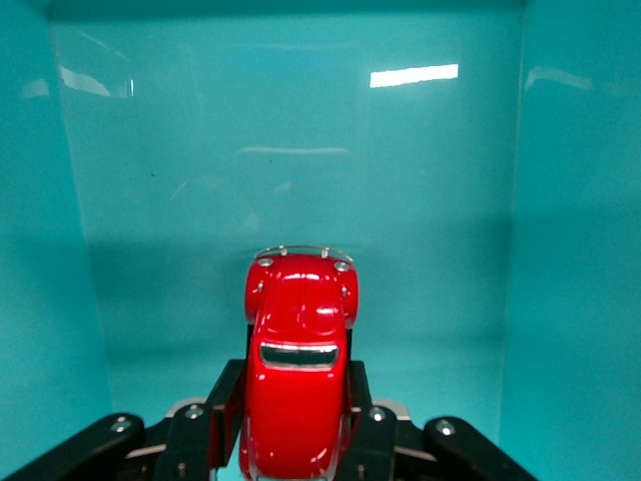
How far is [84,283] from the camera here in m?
0.18

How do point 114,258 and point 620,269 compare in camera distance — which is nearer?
point 620,269

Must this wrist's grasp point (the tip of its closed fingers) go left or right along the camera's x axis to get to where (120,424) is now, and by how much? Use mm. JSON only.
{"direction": "left", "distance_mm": 46}

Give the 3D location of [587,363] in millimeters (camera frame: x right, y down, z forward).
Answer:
(102, 47, 148)

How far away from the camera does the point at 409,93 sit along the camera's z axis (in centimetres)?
17.1

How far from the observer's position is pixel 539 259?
169 millimetres

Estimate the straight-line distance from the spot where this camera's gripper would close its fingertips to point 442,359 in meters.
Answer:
0.08

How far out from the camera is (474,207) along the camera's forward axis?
181 millimetres

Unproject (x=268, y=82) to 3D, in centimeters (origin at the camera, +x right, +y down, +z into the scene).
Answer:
(-2.4, -7.0, 16.9)

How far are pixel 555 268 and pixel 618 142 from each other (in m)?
0.06

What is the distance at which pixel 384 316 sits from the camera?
0.19 metres

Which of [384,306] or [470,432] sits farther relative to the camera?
[384,306]

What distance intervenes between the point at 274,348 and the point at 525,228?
125 millimetres

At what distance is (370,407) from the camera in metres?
0.12

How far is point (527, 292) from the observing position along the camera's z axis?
0.18 metres

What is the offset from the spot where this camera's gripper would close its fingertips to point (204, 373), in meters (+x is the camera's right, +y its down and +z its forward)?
(-0.049, 0.007, 0.032)

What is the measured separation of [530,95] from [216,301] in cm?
17.0

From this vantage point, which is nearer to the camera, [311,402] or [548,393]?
[311,402]

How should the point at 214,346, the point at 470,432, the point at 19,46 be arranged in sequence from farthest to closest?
the point at 214,346 → the point at 19,46 → the point at 470,432

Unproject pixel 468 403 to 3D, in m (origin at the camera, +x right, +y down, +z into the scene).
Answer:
(0.076, 0.085, 0.202)

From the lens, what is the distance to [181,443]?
99 millimetres

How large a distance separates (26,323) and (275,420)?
109 mm

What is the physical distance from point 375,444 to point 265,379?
0.153 ft

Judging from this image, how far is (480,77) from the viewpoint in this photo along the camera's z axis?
0.558 ft

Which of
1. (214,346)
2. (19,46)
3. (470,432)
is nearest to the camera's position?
(470,432)

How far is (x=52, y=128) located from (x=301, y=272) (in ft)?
0.41

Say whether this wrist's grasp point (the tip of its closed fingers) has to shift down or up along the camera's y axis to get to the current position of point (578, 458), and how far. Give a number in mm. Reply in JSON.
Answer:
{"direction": "down", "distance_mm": 28}
